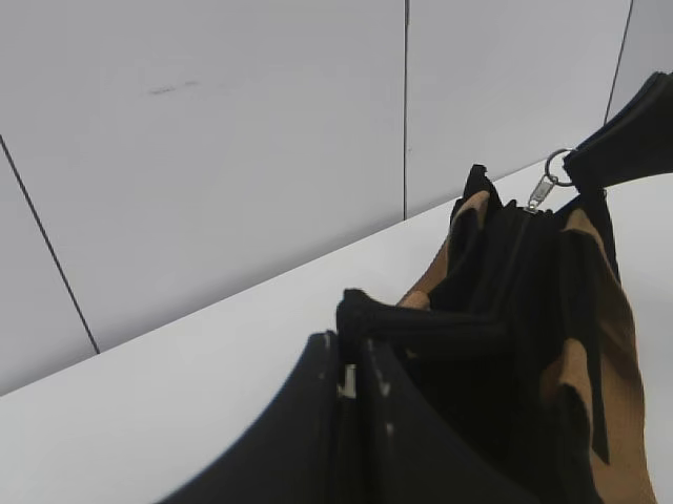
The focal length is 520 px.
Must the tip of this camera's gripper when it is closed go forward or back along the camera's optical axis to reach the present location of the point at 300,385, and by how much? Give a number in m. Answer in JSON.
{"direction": "back", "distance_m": 0.028}

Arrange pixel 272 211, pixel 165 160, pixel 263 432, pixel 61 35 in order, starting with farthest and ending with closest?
pixel 272 211 → pixel 165 160 → pixel 61 35 → pixel 263 432

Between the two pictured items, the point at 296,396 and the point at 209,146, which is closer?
the point at 296,396

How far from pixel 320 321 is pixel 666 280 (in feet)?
1.146

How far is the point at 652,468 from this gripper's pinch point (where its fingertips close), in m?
0.352

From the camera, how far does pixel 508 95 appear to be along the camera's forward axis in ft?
2.255

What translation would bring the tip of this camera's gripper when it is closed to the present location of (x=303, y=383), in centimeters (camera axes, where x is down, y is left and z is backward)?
(-0.9, 0.9, 2.7)

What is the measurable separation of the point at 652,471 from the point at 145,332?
18.07 inches

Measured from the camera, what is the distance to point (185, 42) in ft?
1.416

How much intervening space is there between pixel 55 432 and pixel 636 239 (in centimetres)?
60.7

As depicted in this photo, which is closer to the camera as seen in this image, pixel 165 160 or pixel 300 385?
pixel 300 385

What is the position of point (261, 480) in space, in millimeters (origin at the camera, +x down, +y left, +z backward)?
(31, 9, -65)

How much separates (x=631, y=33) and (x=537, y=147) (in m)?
0.214

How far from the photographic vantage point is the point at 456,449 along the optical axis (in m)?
0.074

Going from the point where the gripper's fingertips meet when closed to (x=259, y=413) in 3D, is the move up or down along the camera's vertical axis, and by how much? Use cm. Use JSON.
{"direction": "down", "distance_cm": 11.2}

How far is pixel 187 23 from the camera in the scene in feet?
1.397

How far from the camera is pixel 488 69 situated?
645 millimetres

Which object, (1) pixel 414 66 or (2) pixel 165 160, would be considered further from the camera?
(1) pixel 414 66

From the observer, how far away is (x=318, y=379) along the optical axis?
0.094 m

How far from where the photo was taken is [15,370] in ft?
1.571

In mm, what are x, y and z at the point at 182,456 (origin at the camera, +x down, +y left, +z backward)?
(170, 118, -400)

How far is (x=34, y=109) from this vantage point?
1.298 feet

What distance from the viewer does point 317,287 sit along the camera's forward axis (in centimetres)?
55.4

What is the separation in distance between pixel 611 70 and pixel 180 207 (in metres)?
0.679

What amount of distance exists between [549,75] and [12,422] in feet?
2.408

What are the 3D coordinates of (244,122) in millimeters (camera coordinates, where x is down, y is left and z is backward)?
(-108, 88, -494)

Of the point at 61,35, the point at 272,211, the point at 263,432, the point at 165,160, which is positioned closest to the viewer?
the point at 263,432
